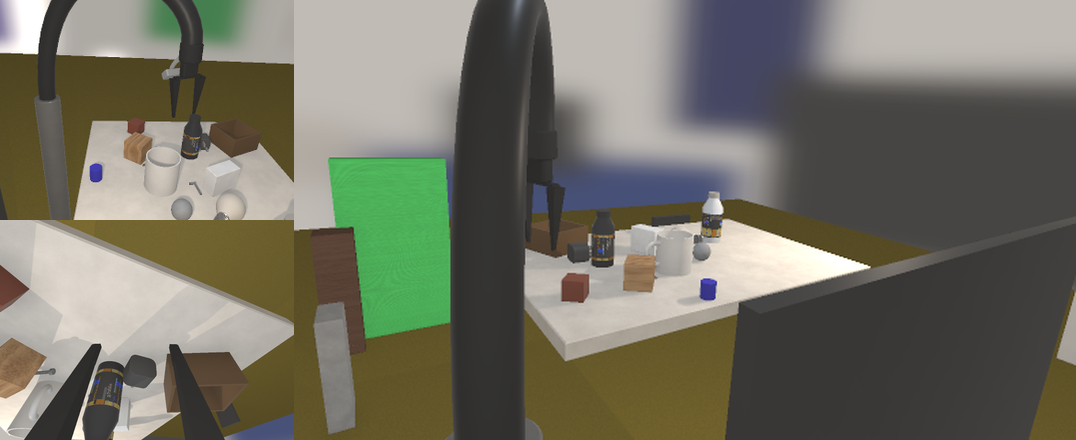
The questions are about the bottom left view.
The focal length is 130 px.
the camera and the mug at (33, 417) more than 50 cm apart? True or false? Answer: False.
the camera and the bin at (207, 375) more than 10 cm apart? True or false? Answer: True.
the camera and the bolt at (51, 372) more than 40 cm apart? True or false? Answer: False.
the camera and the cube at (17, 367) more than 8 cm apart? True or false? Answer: True.
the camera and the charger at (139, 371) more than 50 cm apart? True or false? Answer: False.
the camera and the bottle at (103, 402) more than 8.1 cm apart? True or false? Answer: True.
